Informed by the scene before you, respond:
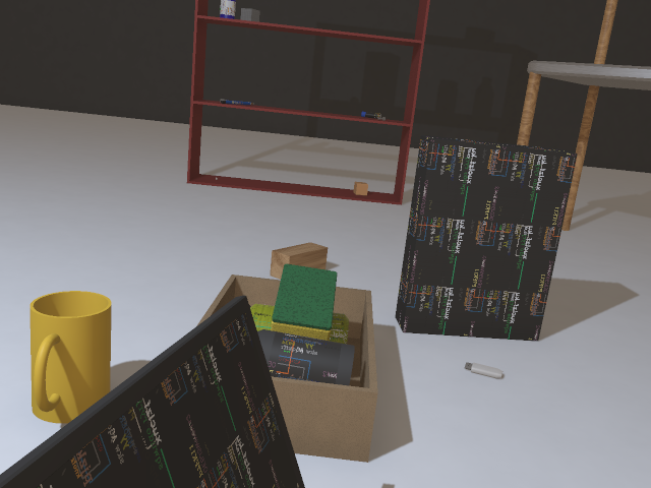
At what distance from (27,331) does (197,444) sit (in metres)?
0.581

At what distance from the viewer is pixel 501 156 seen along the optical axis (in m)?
0.859

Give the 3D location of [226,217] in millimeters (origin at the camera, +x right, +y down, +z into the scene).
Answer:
(-252, -69, 1543)

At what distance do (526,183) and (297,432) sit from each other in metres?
0.506

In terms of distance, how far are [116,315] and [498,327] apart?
569 millimetres

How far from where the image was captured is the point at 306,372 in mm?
640

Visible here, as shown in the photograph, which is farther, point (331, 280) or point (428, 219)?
point (428, 219)

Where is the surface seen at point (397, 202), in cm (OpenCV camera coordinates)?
(23.3, -13.4, 197.0)

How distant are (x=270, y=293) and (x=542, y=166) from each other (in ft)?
1.414

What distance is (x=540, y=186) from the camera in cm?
87.6

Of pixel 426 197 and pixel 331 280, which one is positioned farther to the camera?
pixel 426 197

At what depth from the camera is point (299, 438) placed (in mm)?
586

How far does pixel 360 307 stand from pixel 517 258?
0.818ft

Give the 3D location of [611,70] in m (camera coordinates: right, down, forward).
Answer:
(0.633, -0.383, 1.335)

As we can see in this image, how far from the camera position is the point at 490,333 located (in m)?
0.931

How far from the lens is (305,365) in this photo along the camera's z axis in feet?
2.102

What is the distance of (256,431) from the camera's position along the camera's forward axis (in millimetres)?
366

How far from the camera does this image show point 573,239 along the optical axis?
5.669 ft

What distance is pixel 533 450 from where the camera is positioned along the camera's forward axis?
2.096 feet

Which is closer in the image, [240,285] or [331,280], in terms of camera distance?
[331,280]

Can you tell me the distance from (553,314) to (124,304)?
2.382ft
